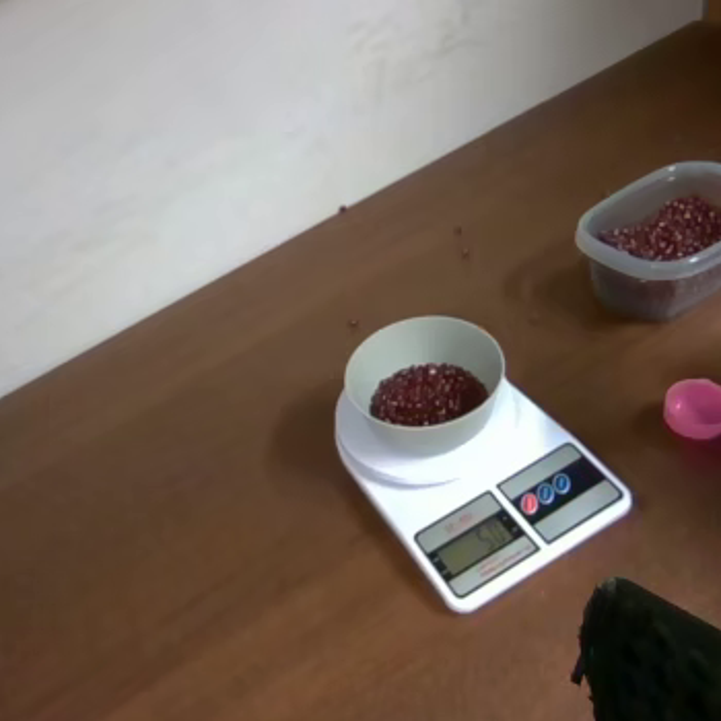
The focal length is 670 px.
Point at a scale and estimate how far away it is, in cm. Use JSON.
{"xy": [489, 505], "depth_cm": 48.7}
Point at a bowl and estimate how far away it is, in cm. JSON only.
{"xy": [419, 340], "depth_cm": 55.6}
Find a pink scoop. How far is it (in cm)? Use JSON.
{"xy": [703, 408], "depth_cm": 50.0}
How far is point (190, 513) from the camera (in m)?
0.58
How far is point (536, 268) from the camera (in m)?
0.69
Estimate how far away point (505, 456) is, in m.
0.51
